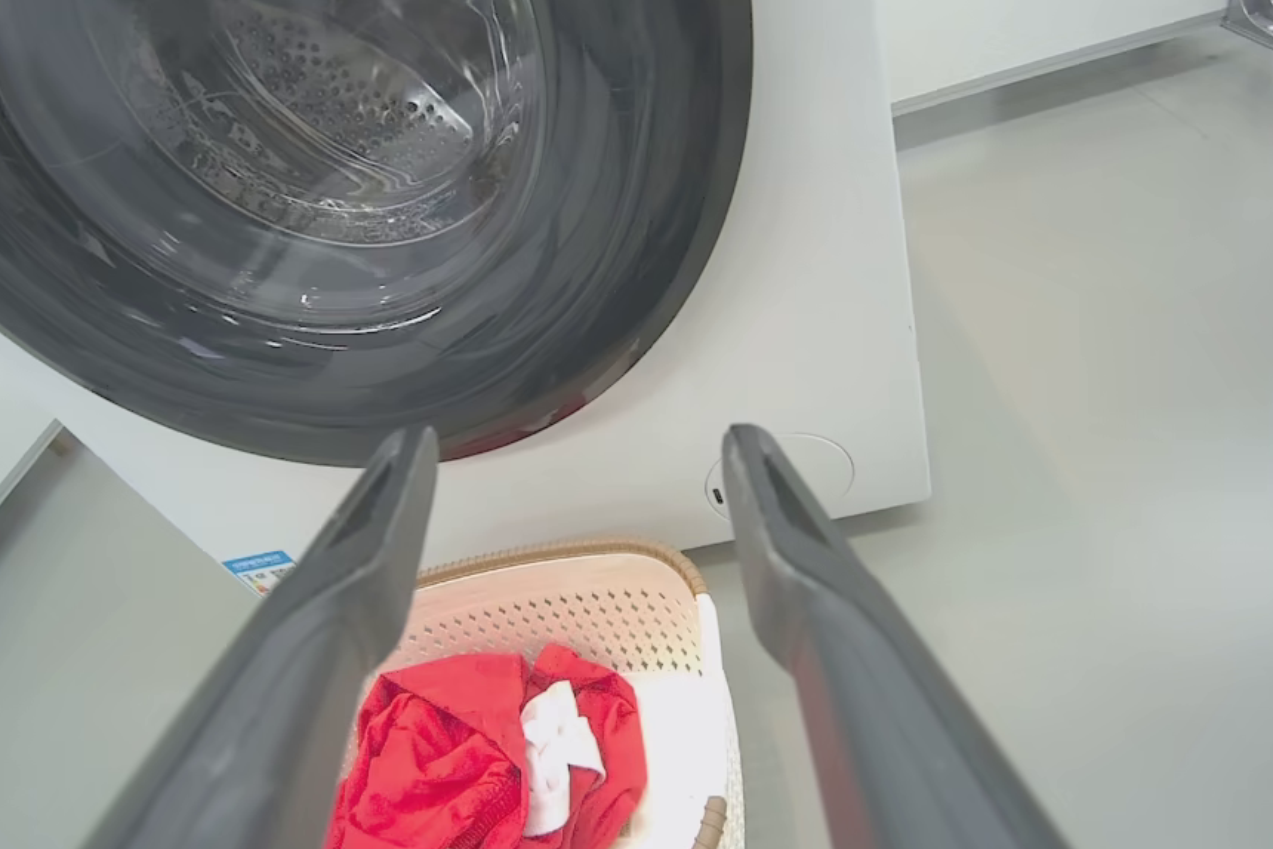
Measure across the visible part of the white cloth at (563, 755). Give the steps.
Physical span ≈ 8.9 cm
Opposite edges: (561, 680), (565, 824)
Span in pixels = sqrt((565 - 561)^2 + (824 - 680)^2) = 144 px
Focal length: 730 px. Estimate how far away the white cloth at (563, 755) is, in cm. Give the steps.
Depth = focal length * physical span / span in pixels = 730 * 8.9 / 144 = 45.1 cm
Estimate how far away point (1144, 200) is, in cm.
76.4
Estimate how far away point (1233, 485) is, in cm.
50.8
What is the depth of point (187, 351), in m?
0.460
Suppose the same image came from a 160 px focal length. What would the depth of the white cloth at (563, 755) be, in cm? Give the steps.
Depth = focal length * physical span / span in pixels = 160 * 8.9 / 144 = 9.9 cm
